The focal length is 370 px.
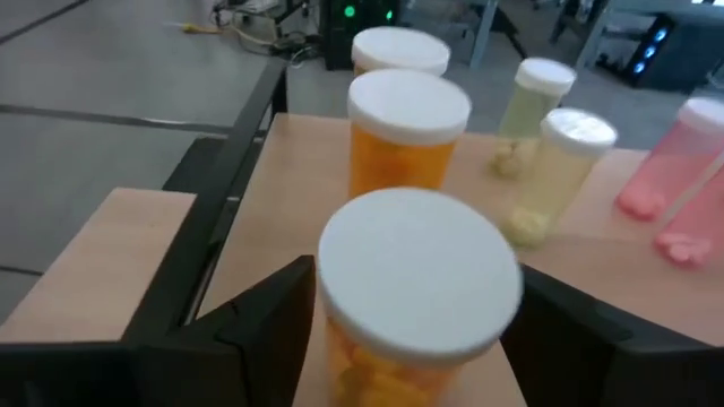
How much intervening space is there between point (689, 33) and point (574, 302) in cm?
349.1

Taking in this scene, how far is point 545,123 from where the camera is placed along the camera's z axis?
0.467ft

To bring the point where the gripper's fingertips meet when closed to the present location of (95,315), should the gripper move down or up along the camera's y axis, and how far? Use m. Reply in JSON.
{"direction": "down", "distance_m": 0.067}

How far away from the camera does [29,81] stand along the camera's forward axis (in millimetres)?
1988

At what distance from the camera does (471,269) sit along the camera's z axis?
0.080 metres

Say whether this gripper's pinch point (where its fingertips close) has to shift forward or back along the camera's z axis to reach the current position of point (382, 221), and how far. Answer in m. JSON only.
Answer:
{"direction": "back", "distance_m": 0.021}

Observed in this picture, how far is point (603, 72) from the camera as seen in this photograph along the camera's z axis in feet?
9.578

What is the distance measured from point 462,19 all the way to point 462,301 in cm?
309.3

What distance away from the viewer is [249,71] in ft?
7.629

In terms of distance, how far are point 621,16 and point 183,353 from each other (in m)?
3.776

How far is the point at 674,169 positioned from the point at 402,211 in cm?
16.4

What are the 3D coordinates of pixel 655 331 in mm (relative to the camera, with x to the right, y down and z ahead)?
(48, 21, 61)

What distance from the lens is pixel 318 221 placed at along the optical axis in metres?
0.177

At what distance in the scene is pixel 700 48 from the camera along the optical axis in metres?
2.556

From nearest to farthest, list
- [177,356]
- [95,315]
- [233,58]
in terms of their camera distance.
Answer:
1. [177,356]
2. [95,315]
3. [233,58]

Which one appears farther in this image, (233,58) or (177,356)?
(233,58)

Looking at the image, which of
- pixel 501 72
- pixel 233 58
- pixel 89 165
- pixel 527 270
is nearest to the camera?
pixel 527 270

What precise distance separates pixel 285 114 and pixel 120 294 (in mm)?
210

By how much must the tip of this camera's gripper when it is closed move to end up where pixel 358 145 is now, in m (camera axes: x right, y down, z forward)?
(-0.013, -0.043, 0.030)

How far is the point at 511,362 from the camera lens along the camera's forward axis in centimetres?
9.0

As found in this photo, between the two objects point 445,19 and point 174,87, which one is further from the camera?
point 445,19

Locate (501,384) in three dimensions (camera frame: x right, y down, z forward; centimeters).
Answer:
(4.8, 6.3, 12.9)

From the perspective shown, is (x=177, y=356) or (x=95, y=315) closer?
(x=177, y=356)

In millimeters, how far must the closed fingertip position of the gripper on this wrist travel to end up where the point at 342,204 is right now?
84

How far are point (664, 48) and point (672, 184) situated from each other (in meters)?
3.299

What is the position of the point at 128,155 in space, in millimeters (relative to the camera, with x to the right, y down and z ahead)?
(-1079, -235, 1649)

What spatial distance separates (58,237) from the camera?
130.9 centimetres
